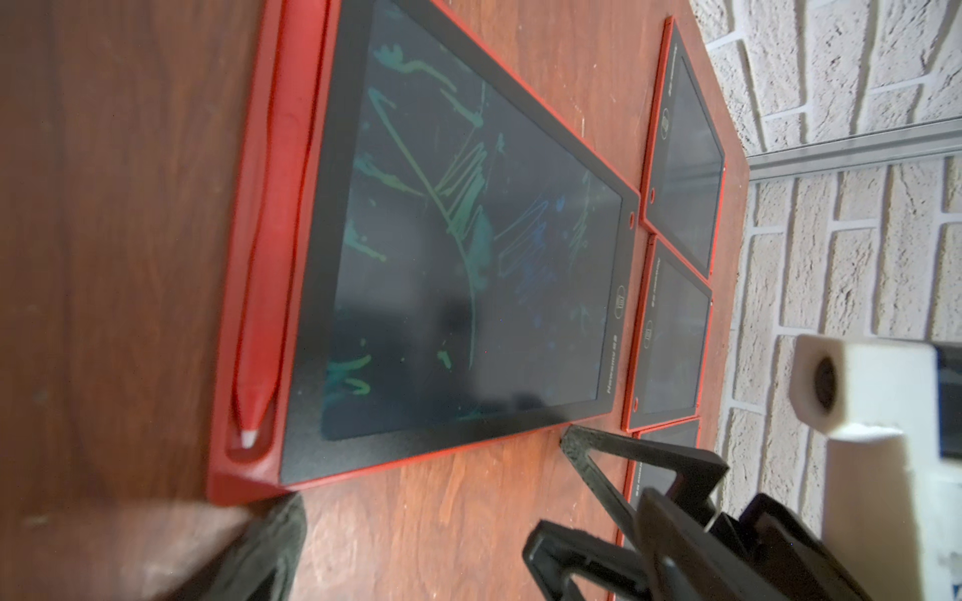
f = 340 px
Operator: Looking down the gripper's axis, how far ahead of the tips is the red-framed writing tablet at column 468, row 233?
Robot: Around 60 millimeters
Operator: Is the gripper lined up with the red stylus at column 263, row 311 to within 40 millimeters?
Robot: No
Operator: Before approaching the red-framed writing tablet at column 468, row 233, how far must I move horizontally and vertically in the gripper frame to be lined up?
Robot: Left by 2 millimeters, then up by 55 millimeters
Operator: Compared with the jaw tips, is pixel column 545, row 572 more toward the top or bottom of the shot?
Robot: Bottom
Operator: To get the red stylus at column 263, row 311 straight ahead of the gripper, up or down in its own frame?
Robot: Up
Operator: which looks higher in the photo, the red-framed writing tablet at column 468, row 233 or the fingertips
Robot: The red-framed writing tablet at column 468, row 233
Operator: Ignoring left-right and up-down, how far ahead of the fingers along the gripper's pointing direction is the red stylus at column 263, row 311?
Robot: Around 8 millimeters
